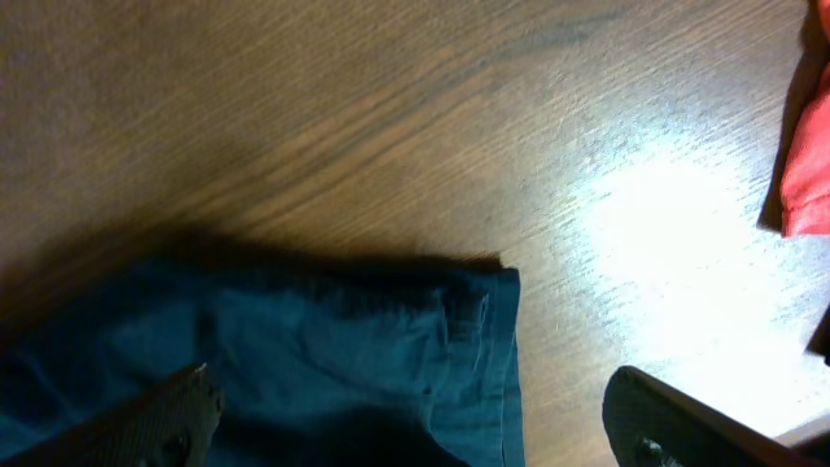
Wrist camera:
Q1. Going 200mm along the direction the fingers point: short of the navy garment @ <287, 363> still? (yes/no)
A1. no

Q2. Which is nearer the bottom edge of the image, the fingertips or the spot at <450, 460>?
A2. the spot at <450, 460>

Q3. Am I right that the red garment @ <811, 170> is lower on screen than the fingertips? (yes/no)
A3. no

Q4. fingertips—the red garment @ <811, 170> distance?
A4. approx. 237mm

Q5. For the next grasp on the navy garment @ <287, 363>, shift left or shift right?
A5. left

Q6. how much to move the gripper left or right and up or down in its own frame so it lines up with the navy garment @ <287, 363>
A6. left by 56mm and down by 60mm

